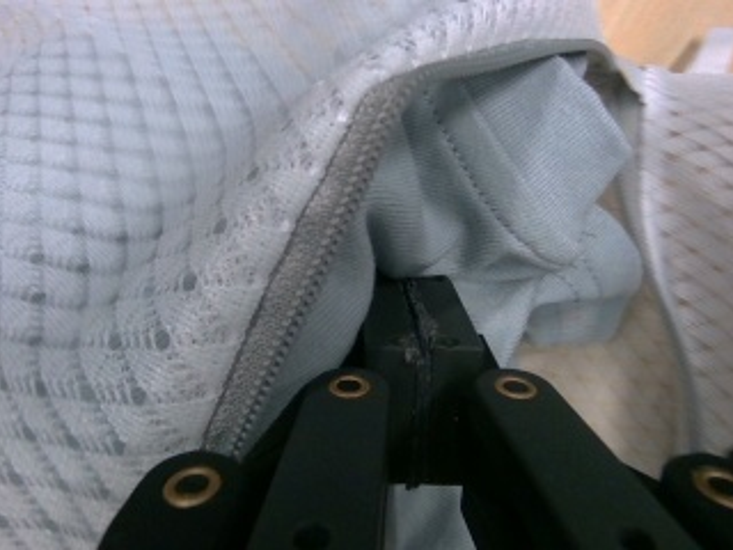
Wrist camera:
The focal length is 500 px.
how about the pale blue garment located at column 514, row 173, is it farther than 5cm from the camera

yes

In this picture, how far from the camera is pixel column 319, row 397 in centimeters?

about 7cm

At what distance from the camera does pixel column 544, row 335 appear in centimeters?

about 12cm

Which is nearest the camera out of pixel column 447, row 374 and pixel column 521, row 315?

pixel column 447, row 374

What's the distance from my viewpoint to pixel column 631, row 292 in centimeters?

about 12cm

